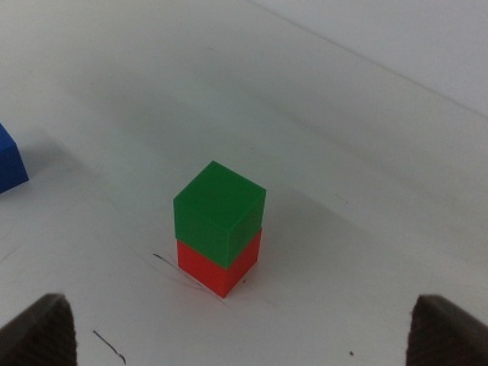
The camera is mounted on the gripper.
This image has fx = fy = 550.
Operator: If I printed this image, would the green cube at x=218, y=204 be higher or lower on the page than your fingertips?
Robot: Higher
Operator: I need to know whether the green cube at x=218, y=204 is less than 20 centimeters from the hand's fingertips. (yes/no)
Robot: No
